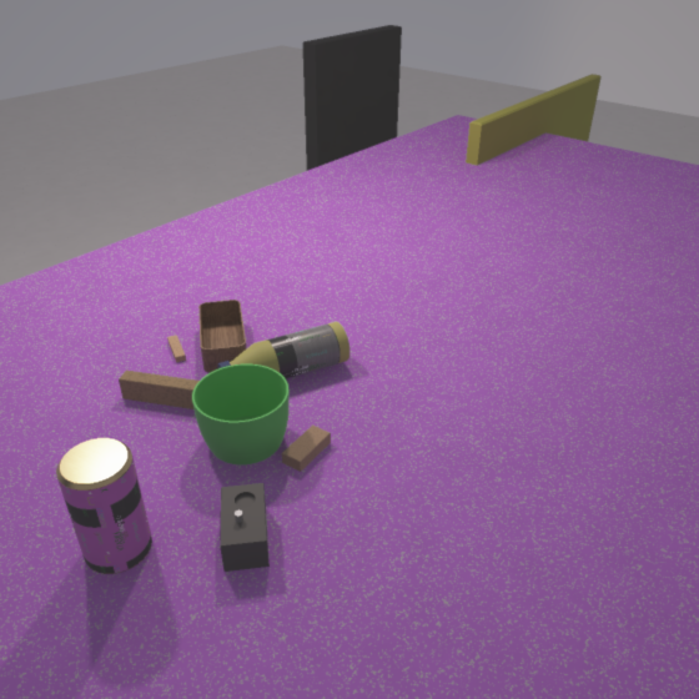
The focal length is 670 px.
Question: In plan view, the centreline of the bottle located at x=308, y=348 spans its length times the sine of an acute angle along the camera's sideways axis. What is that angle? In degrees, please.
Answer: 63 deg.

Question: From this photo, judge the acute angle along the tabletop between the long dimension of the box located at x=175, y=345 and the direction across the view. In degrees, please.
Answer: 66 deg.

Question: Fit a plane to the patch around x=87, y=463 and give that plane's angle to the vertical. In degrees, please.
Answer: 90 deg.

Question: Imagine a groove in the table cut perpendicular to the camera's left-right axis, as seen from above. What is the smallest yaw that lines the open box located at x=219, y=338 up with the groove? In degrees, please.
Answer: 12 deg.

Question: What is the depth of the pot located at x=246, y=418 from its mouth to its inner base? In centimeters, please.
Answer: 7.1 centimetres.

